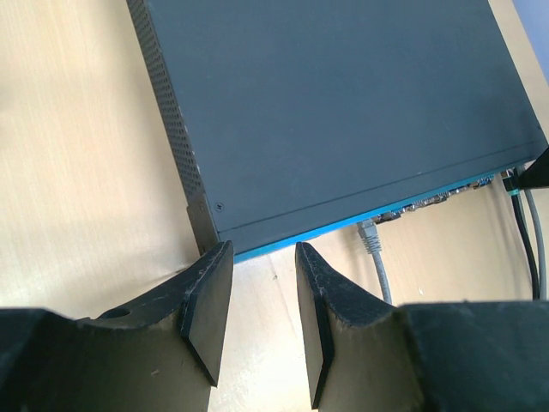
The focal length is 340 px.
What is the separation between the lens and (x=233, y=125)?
0.719 feet

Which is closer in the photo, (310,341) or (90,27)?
(310,341)

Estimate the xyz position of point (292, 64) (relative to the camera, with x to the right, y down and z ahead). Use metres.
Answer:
(0.012, -0.111, 0.254)

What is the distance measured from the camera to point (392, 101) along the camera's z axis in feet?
0.969

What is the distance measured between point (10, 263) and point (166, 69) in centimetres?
14.4

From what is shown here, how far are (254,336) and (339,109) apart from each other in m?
0.183

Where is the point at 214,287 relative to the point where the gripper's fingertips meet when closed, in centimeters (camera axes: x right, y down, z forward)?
(-1.4, 0.9, -4.0)

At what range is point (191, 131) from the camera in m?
0.205

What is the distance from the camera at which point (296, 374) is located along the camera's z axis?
0.797 feet

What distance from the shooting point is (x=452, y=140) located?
0.322 meters

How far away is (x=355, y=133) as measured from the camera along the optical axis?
0.871 ft

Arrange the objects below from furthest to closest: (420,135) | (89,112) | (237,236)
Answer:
1. (420,135)
2. (89,112)
3. (237,236)

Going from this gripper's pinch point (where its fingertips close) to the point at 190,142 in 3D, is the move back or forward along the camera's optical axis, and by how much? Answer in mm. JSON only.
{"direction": "forward", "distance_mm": 54}

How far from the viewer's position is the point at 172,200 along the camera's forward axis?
233mm

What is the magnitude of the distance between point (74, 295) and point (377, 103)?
26.4 centimetres

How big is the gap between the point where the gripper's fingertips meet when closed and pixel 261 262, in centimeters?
10.5

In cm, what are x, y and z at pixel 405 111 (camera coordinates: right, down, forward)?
(11.5, -9.0, 30.0)

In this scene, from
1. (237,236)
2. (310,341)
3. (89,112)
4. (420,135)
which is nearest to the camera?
(310,341)

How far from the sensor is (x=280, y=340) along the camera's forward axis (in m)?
0.244

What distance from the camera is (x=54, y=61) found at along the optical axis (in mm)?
219

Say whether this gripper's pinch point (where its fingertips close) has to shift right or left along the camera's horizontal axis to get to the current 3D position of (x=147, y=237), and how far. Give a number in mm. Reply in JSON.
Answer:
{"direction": "left", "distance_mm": 79}

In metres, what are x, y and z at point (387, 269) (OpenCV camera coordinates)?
(0.100, 0.054, 0.304)

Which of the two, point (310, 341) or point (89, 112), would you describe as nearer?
point (310, 341)

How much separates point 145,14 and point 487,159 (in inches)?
13.20

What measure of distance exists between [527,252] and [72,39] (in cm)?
49.6

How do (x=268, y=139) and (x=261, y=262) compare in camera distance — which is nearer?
(x=268, y=139)

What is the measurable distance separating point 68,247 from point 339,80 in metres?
0.229
